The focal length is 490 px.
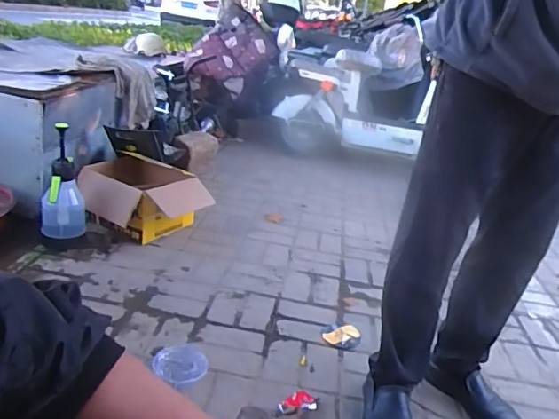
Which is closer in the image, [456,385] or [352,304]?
[456,385]

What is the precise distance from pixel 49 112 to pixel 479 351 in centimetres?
150.3

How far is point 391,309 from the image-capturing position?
3.467ft

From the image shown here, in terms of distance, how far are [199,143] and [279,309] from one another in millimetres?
1166

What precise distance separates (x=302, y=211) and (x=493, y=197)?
3.905 feet

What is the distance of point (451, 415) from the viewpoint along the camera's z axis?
1143 mm

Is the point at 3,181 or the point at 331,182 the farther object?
the point at 331,182

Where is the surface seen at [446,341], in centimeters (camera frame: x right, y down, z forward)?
(40.3, 31.7, 118.7)

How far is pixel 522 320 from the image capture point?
5.168 feet

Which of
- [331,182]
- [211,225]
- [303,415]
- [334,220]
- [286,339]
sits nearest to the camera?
[303,415]

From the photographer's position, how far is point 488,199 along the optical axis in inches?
42.77

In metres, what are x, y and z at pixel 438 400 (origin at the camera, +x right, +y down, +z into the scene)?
(0.382, 0.459, 1.183)

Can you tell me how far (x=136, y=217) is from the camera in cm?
168.9

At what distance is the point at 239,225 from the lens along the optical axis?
1.987m

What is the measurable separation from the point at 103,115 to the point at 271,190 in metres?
0.829

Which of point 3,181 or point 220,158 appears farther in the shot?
point 220,158

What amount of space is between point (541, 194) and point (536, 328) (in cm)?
71.3

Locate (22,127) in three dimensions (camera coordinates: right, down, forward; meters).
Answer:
(-0.877, -0.280, 1.683)

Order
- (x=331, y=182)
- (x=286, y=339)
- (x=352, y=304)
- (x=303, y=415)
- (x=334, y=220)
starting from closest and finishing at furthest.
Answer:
(x=303, y=415), (x=286, y=339), (x=352, y=304), (x=334, y=220), (x=331, y=182)

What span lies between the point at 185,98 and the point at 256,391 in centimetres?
164.7

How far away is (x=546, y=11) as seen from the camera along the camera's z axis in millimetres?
786

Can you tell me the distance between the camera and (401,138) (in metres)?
2.882

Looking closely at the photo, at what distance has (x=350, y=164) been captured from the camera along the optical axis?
9.411 feet
